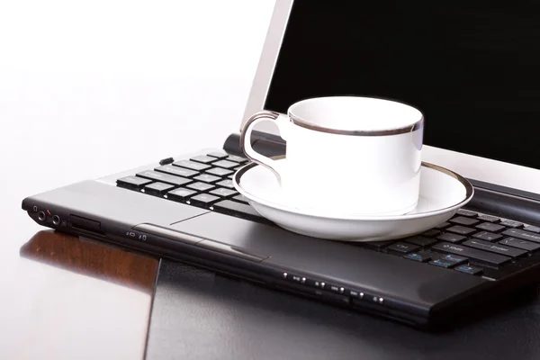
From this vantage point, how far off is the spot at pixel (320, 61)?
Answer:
42.3 in.
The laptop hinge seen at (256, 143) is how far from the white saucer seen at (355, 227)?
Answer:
9.6 in.
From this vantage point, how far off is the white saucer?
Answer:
33.2 in.
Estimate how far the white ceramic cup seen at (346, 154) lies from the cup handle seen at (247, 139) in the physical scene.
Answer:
3.2 in.
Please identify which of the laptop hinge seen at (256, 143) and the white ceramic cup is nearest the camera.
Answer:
The white ceramic cup.
